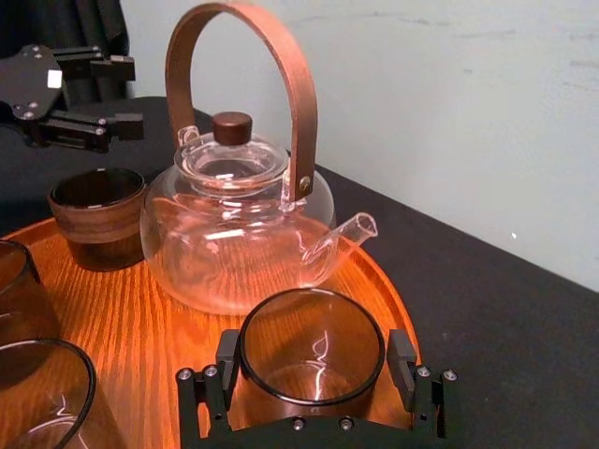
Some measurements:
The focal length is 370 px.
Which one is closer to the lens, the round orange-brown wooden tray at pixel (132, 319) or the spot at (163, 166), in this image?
the round orange-brown wooden tray at pixel (132, 319)
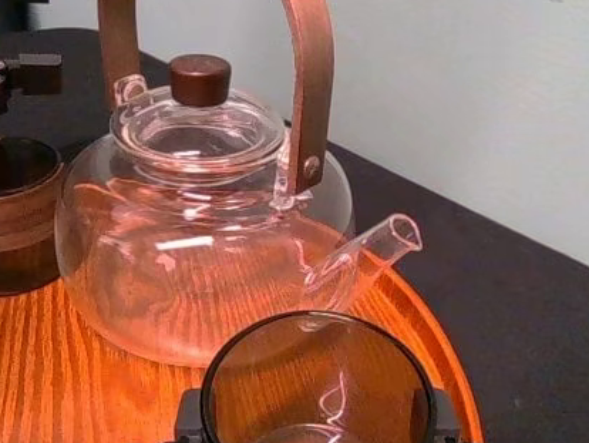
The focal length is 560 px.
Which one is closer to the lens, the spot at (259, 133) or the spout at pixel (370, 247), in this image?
the spout at pixel (370, 247)
